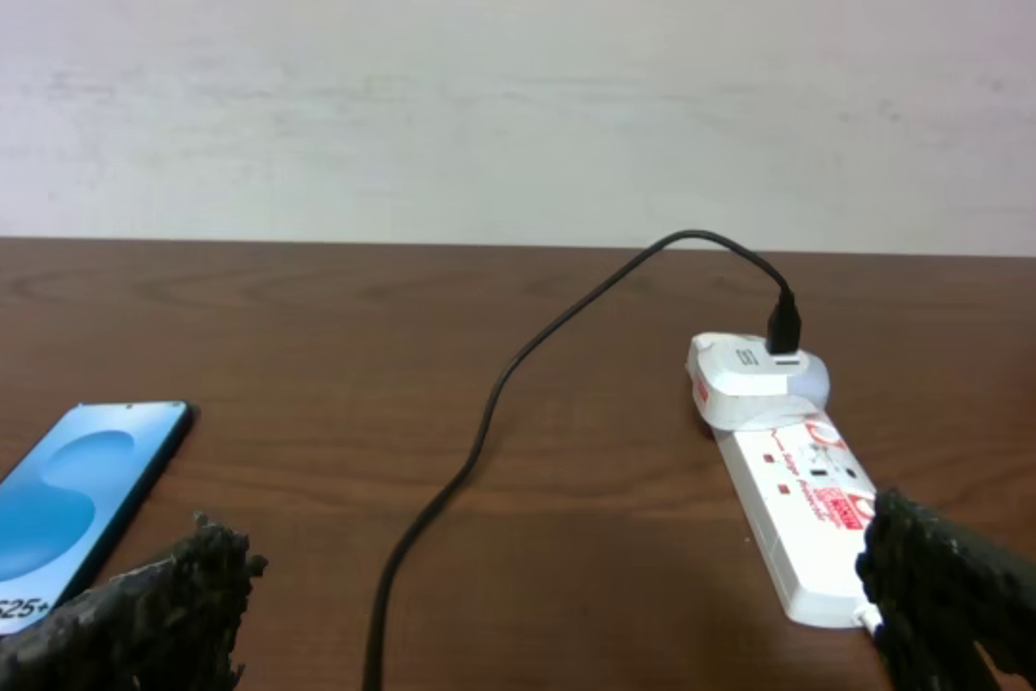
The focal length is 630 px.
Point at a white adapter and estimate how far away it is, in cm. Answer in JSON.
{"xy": [804, 490], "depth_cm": 30.1}
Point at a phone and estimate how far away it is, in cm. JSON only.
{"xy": [25, 549], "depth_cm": 28.4}
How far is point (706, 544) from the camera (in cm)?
30.5
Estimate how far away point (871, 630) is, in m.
0.26
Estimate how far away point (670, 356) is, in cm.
44.8
